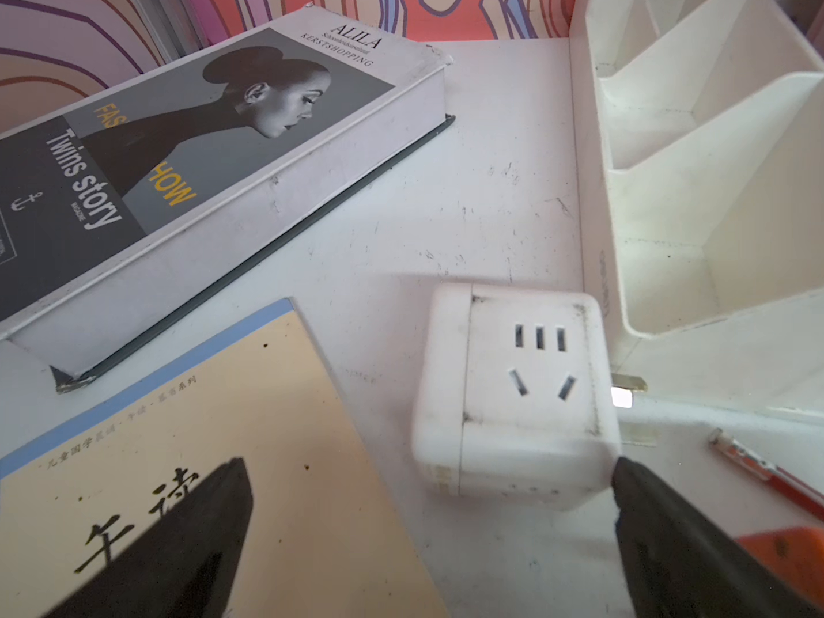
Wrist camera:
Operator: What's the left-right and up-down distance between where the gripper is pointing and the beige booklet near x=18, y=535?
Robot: 156 mm to the left, then 64 mm down.
